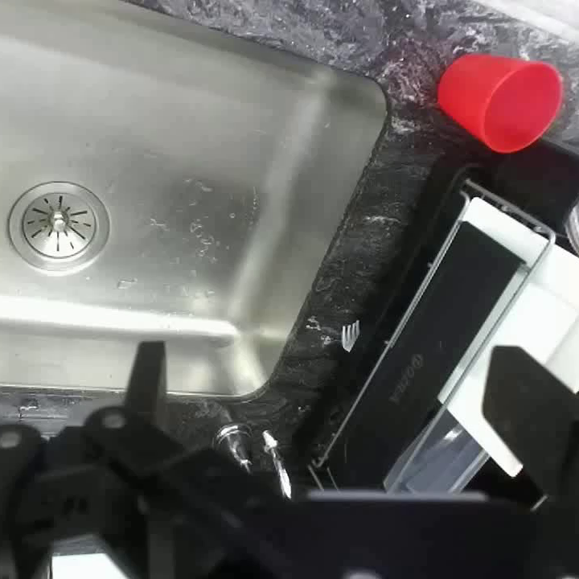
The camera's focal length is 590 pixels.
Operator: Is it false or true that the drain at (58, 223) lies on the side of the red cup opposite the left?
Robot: False
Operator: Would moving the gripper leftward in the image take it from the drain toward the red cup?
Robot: No
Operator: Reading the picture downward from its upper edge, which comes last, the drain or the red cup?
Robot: The drain
